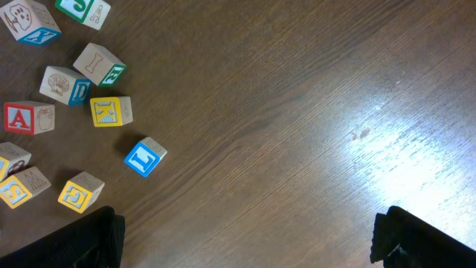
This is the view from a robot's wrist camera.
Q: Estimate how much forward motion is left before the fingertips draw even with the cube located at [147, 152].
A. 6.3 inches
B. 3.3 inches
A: A. 6.3 inches
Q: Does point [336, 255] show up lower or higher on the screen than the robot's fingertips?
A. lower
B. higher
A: A. lower
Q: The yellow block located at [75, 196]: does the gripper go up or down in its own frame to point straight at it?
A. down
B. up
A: A. down
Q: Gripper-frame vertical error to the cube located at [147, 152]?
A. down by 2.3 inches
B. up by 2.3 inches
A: A. down by 2.3 inches
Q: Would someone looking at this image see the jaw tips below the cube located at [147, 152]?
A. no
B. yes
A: B. yes
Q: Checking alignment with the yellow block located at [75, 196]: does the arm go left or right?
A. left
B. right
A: A. left
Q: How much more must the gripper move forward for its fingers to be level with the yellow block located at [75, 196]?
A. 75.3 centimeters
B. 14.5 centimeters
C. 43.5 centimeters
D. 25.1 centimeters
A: B. 14.5 centimeters
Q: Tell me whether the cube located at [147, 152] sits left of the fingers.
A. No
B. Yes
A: B. Yes
